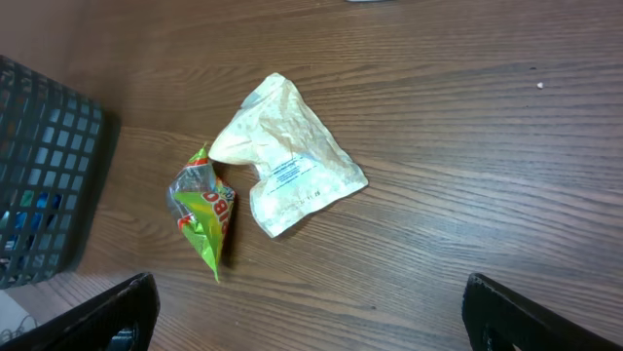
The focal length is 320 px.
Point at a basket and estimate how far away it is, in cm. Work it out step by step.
Position in the image: (59, 133)
Edges: (58, 84), (58, 270)
Apparent span = 270 − 84 = 186 px
Real span ≈ 33.1 cm
Distance from the camera = focal length × real span / apparent span = 320 × 33.1 / 186 = 56.9 cm
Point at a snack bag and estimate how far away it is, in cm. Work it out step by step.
Position in the image: (200, 195)
Edges: (183, 233), (234, 197)
Apparent span = √((234 − 183)² + (233 − 197)²) = 62 px
Real span ≈ 8.2 cm
Distance from the camera = focal length × real span / apparent span = 320 × 8.2 / 62 = 42.3 cm
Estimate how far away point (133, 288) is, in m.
0.083
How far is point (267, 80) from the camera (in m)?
0.473
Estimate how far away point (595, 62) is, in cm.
29.0
